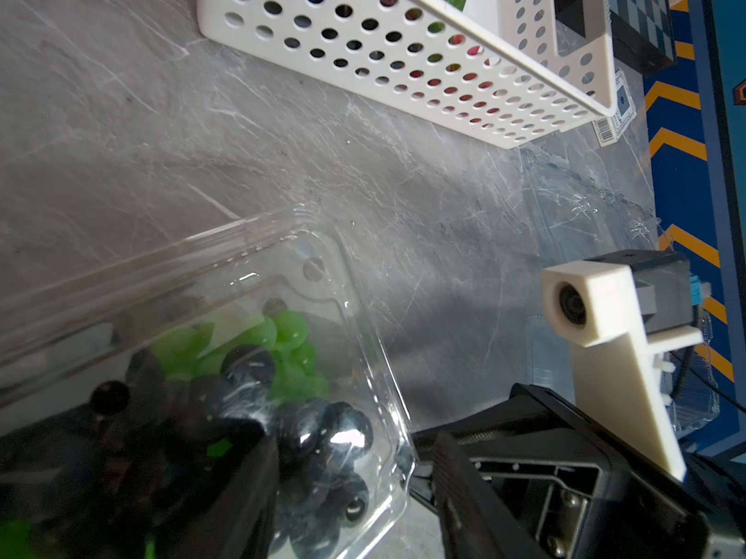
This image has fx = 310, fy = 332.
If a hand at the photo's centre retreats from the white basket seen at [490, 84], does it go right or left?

left

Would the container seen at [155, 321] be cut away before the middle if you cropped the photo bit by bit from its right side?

no

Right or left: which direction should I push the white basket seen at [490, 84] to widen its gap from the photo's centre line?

right

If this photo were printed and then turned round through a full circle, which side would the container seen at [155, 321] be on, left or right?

left

